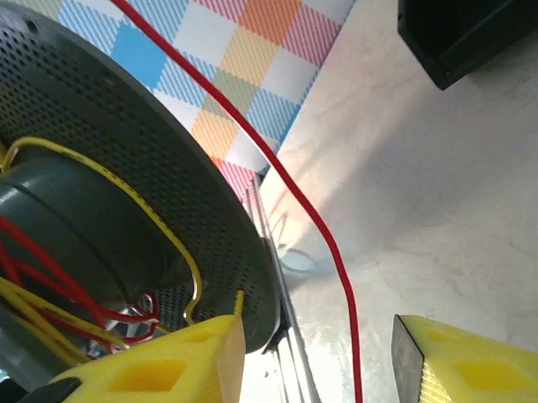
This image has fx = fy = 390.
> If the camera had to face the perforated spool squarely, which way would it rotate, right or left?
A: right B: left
B
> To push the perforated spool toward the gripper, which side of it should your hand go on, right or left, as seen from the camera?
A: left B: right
A
